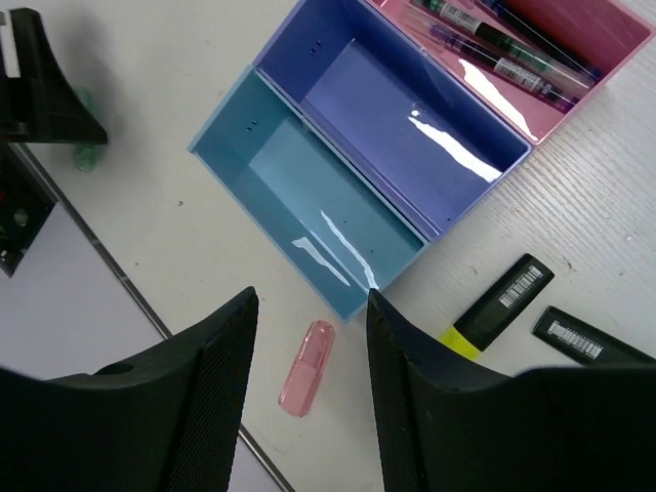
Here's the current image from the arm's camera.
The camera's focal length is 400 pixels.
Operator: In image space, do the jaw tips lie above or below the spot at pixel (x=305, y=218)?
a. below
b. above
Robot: a. below
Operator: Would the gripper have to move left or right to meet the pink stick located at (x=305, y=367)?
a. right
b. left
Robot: b. left
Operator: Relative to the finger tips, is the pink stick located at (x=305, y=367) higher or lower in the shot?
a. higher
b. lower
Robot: b. lower
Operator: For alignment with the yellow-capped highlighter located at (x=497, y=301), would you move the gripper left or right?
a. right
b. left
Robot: a. right
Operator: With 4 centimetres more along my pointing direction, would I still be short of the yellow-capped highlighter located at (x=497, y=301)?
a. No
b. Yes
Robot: b. Yes
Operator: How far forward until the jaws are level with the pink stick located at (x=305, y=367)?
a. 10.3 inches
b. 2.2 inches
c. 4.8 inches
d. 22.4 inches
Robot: b. 2.2 inches
